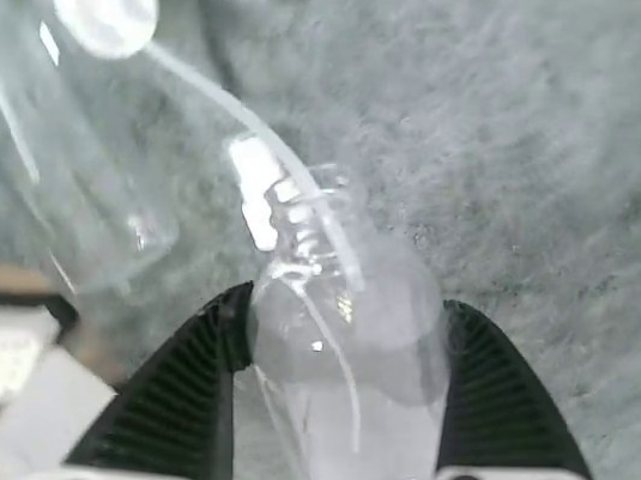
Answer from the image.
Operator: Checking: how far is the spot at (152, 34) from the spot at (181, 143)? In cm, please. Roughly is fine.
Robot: It comes to 4 centimetres.
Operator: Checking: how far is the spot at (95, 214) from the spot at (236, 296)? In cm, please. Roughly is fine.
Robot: It comes to 10 centimetres.
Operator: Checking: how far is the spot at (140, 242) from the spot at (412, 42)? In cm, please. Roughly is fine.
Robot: It comes to 13 centimetres.
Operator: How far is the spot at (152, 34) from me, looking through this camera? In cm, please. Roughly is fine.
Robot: 18 centimetres.
